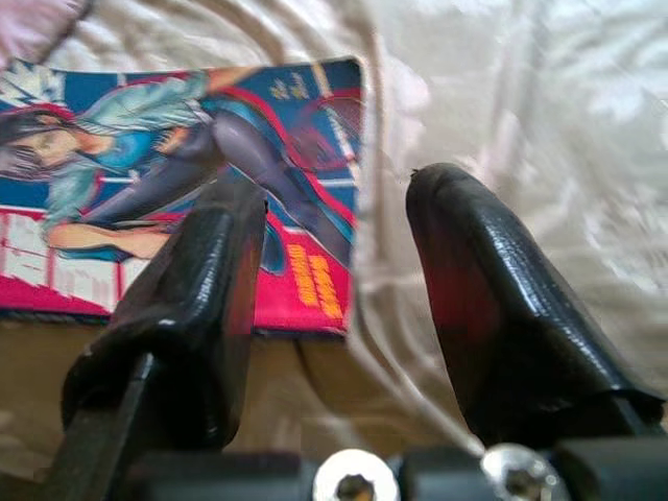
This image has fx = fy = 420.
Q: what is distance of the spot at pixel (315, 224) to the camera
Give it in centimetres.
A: 19.4 centimetres
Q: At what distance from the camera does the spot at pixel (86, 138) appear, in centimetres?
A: 22.7 centimetres
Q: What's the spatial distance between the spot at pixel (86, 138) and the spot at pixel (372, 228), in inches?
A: 6.4 inches
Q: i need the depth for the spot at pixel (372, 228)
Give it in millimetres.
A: 201 millimetres
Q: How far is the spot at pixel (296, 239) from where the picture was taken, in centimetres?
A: 19.1 centimetres
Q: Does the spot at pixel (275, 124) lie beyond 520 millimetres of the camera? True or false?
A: False
